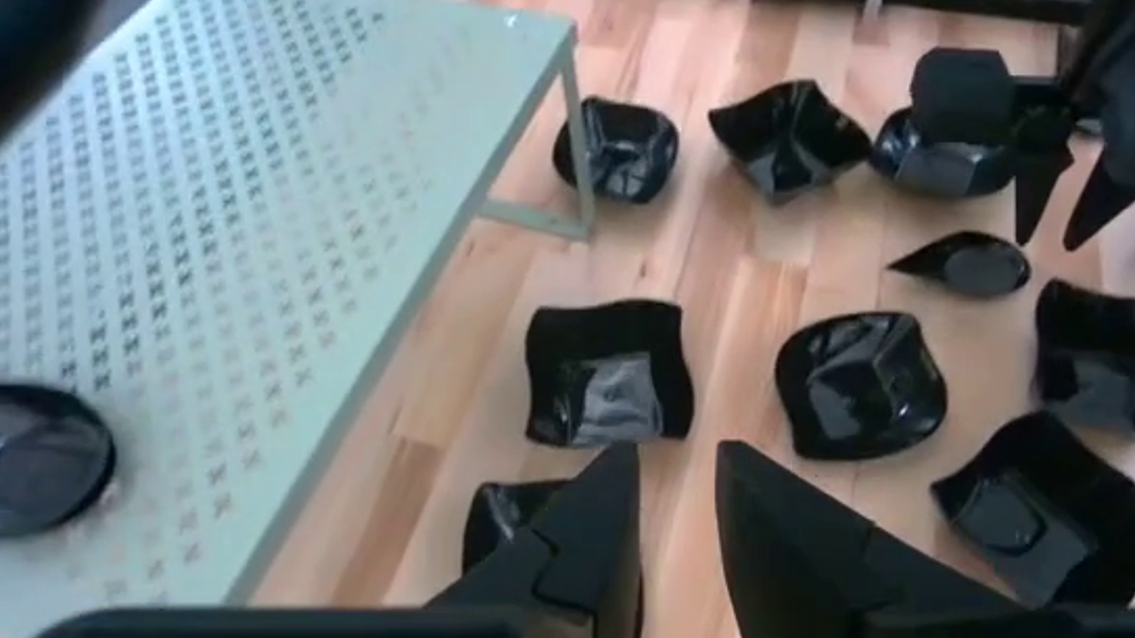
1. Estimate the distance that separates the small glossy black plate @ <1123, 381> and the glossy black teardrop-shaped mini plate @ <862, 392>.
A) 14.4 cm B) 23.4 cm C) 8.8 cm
A
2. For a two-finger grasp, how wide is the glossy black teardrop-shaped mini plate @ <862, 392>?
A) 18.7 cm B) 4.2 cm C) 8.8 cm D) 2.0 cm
C
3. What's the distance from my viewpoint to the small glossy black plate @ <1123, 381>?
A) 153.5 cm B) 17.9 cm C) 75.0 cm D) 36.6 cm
D
